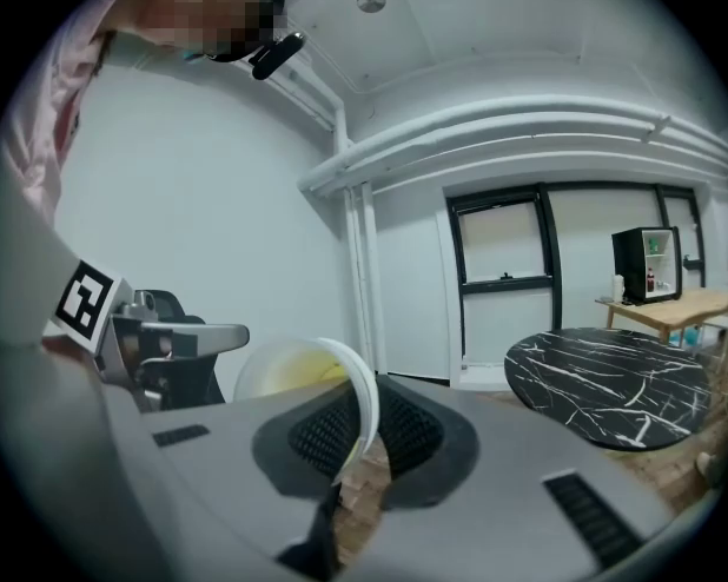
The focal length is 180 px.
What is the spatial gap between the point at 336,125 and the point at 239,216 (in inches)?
44.55

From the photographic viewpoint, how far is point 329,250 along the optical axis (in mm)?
1766

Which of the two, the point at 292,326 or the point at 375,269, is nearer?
the point at 292,326

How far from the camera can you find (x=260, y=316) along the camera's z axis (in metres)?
1.149

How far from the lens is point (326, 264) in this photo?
5.663 ft

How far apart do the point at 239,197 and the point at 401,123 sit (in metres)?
1.621

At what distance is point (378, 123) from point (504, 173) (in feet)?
4.452

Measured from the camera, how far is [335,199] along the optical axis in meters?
1.860

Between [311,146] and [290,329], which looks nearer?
[290,329]

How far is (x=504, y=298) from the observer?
1.398 metres

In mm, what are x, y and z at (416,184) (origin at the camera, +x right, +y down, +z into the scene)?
(466, -962, 1428)

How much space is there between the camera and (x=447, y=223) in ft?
4.387

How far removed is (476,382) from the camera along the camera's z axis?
131.6 centimetres

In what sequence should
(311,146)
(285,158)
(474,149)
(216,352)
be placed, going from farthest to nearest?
(311,146)
(285,158)
(474,149)
(216,352)

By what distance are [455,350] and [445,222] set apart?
109.2 centimetres

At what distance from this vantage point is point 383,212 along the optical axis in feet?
5.332

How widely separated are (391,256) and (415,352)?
0.932 metres

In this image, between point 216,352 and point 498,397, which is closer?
point 216,352

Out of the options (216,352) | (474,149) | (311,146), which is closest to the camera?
(216,352)

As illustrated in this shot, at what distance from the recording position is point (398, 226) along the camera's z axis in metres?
1.560

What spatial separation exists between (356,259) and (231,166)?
4.050 feet

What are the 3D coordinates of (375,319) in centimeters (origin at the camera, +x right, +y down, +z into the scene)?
(9.5, 24.5, 150.1)

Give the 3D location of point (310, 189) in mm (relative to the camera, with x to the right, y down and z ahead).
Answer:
(-532, -997, 1581)
